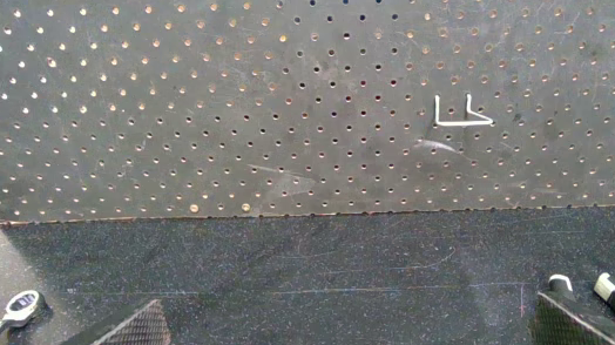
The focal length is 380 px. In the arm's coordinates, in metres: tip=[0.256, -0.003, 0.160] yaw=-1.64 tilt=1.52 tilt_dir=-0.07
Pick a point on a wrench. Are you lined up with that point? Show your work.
Wrench: pixel (25, 305)
Spot straight below the gripper: below the picture
Gap right in the picture ~ -0.252 m
Gap up in the picture ~ 0.122 m
Picture right, in the arm's axes = (cos(yaw), sin(yaw)) = (cos(-1.64), sin(-1.64)) = (-0.069, -0.998)
Picture up, in the arm's axes = (-sin(yaw), cos(yaw)) = (0.998, -0.069)
Move = gap right * picture right + gap up * picture up = -0.252 * (-0.069, -0.998) + 0.122 * (0.998, -0.069) = (0.139, 0.243) m
Goal = tip + move = (0.256, -0.003) + (0.139, 0.243) = (0.395, 0.240) m
Distance to move = sqrt(0.139**2 + 0.243**2) = 0.280 m
Lined up (within 0.02 m)? 0.280 >= 0.02, so no
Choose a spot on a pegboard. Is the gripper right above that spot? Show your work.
Pegboard: pixel (191, 92)
Spot straight below the gripper: below the picture
Gap right in the picture ~ -0.142 m
Gap up in the picture ~ 0.244 m
Picture right, in the arm's axes = (cos(yaw), sin(yaw)) = (cos(-1.64), sin(-1.64)) = (-0.069, -0.998)
Picture up, in the arm's axes = (-sin(yaw), cos(yaw)) = (0.998, -0.069)
Move = gap right * picture right + gap up * picture up = -0.142 * (-0.069, -0.998) + 0.244 * (0.998, -0.069) = (0.253, 0.125) m
Goal = tip + move = (0.256, -0.003) + (0.253, 0.125) = (0.509, 0.122) m
Distance to move = sqrt(0.253**2 + 0.125**2) = 0.282 m
Lined up (within 0.02 m)? 0.282 >= 0.02, so no
